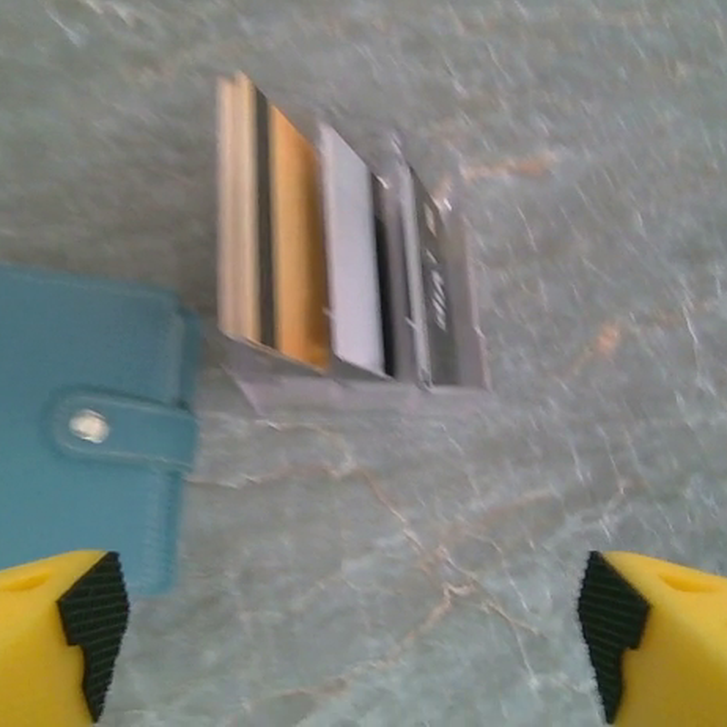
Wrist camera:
Supposing the image were spun a quarter turn twice, would the wallet lie to the left or right of the cards at (343, 255)?
Answer: right
Would a coin placed midway between the cards at (343, 255) and the wallet be on the left of the wallet in the photo?
Answer: no
